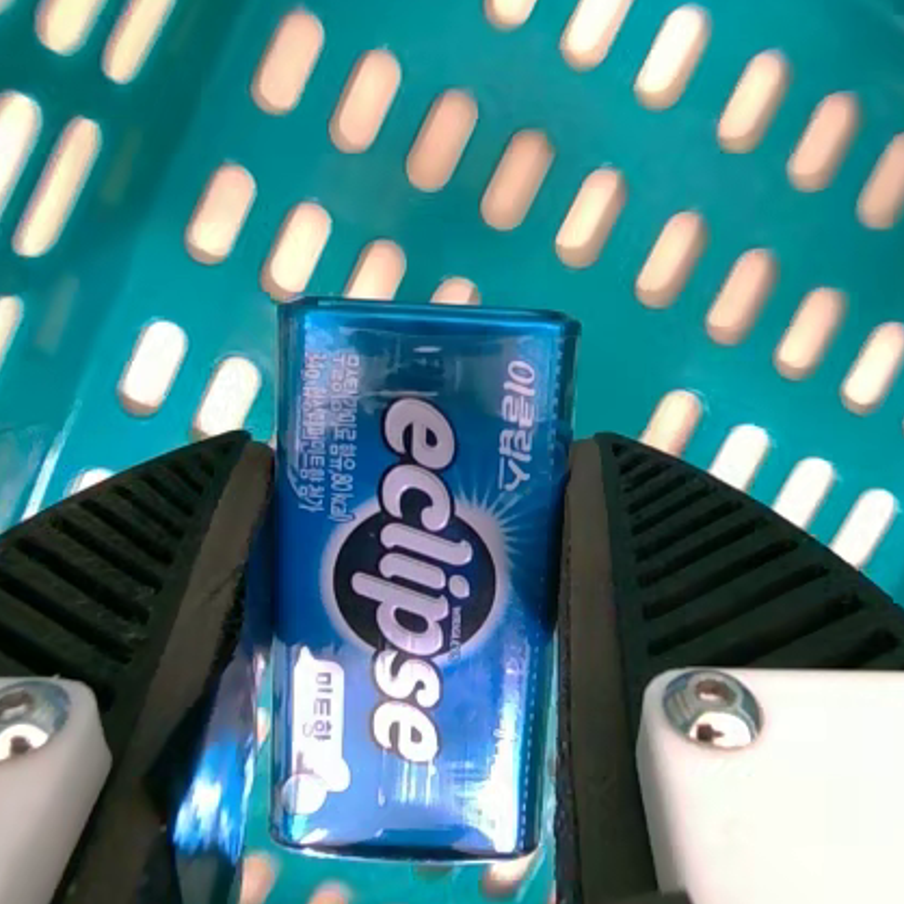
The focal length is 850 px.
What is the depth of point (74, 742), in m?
0.062
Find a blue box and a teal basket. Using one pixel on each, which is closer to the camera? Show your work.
Blue box: at (422, 440), depth ≈ 10.8 cm
Teal basket: at (820, 137), depth ≈ 18.1 cm
Comparison: 10.8 < 18.1
Closer to the camera: blue box
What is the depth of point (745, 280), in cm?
18.6
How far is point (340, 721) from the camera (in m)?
0.111
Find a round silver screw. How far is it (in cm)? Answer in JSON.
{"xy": [18, 719], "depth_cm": 6.5}
